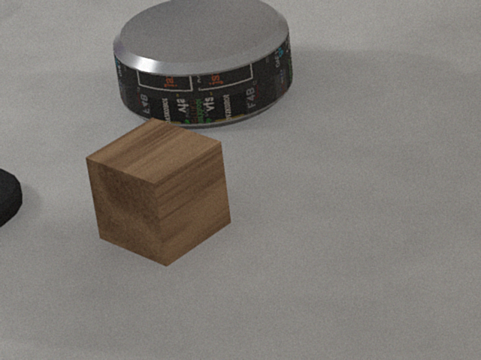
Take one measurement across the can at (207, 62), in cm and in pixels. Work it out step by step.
Actual size ≈ 8.3 cm
Edge pixels: (116, 71), (291, 55)
Apparent size = √((291 − 116)² + (71 − 55)²) = 176 px
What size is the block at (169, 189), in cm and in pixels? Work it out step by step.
Actual size ≈ 5.5 cm
Edge pixels: (94, 203), (226, 180)
Apparent size = √((226 − 94)² + (203 − 180)²) = 134 px
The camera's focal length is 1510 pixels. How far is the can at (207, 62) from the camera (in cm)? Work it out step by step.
Depth = focal length × actual size ÷ apparent size = 1510 × 8.3 ÷ 176 = 71.2 cm
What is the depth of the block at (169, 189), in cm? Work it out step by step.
Depth = focal length × actual size ÷ apparent size = 1510 × 5.5 ÷ 134 = 62.0 cm
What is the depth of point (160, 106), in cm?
70.5
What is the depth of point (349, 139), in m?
0.687
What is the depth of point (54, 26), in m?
0.829
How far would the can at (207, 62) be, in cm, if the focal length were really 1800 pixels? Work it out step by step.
Depth = focal length × actual size ÷ apparent size = 1800 × 8.3 ÷ 176 = 84.9 cm
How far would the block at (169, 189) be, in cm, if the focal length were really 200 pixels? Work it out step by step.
Depth = focal length × actual size ÷ apparent size = 200 × 5.5 ÷ 134 = 8.2 cm
